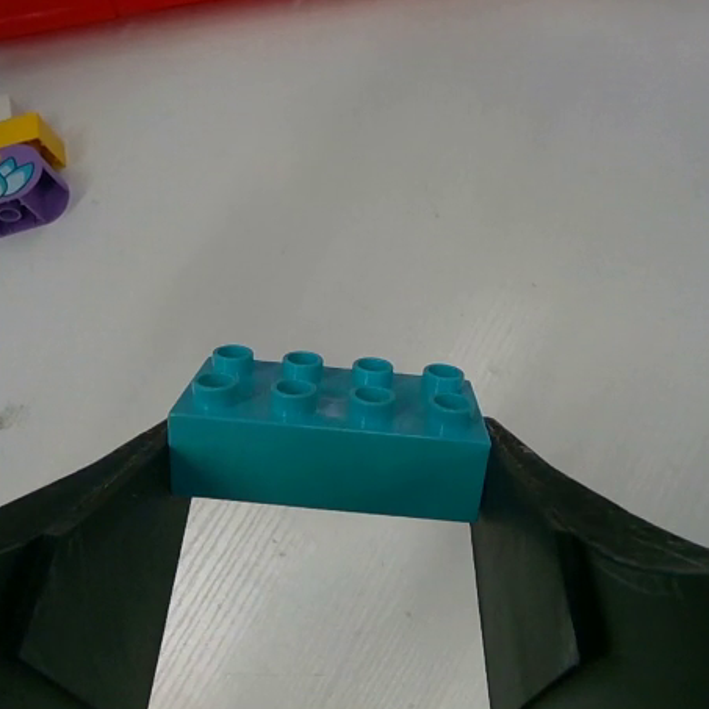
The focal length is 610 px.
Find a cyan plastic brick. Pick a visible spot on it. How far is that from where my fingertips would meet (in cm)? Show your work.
Where the fingertips would meet: at (323, 433), depth ≈ 14.9 cm
Cyan plastic brick: at (368, 439), depth ≈ 11.7 cm
Ahead = object depth - fingertip depth = 11.7 - 14.9 = -3.2 cm
Right of the fingertips ≈ 1.0 cm
Down from the fingertips ≈ -0.3 cm
Straight-line distance = sqrt(ahead^2 + right^2 + down^2) = sqrt((-3.2)^2 + 1.0^2 + (-0.3)^2) = 3.4 cm
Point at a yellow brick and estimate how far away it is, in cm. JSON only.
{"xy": [19, 130], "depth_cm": 36.4}
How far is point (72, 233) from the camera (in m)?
0.38
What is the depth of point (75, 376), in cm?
34.6
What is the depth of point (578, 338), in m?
0.32
